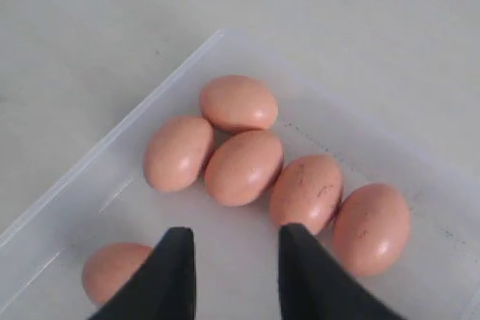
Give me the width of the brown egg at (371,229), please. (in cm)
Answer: Around 4.4 centimetres.
